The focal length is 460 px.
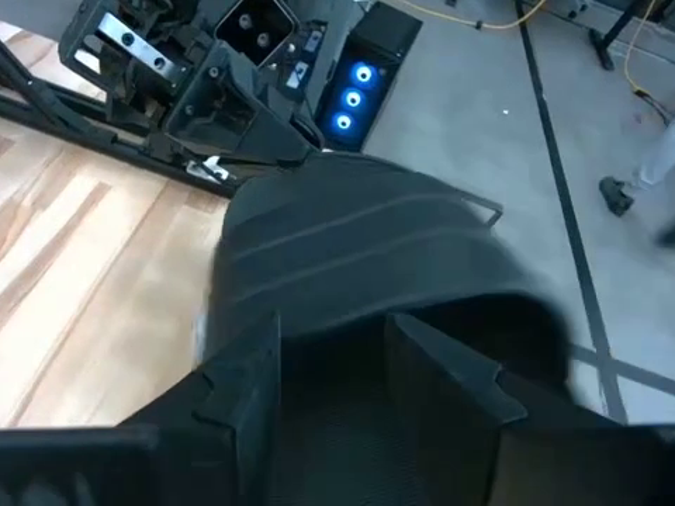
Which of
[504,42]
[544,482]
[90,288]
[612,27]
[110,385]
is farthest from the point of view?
[612,27]

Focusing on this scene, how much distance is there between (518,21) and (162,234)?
4.446 metres

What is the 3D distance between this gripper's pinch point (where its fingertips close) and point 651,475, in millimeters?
75

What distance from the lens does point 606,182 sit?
2717 millimetres

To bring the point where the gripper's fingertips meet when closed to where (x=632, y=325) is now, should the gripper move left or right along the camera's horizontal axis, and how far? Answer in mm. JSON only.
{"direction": "right", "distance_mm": 1268}

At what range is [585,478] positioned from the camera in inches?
1.76

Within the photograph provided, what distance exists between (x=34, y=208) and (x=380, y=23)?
1.762 meters

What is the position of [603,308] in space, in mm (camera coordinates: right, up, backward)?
(1160, -243, -2089)

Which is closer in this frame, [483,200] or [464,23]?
[483,200]

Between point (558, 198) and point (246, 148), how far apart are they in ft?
8.520

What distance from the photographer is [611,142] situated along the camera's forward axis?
123.67 inches

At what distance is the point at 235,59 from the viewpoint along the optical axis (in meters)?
0.248

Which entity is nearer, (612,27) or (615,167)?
(615,167)

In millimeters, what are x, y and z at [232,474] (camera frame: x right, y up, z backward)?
(-14, -29, -60)

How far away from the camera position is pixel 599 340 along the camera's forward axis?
1.953m

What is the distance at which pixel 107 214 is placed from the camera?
1.675ft

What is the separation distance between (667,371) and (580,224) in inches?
31.29

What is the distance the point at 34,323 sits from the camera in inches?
16.17

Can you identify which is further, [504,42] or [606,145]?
[504,42]

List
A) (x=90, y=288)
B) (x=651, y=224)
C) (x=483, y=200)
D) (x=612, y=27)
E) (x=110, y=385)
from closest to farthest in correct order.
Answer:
(x=110, y=385) < (x=90, y=288) < (x=483, y=200) < (x=651, y=224) < (x=612, y=27)

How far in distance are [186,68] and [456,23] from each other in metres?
3.902

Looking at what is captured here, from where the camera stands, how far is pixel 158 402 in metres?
0.064

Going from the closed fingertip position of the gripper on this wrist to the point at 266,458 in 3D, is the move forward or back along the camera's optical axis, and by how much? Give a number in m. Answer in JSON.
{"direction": "back", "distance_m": 0.026}

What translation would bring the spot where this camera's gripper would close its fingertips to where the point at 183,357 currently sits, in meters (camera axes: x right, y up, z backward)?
(-0.154, -0.086, -0.331)

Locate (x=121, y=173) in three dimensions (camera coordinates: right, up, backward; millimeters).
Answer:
(-272, 100, -553)

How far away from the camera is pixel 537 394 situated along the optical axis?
68 millimetres

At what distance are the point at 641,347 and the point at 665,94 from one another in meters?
2.961
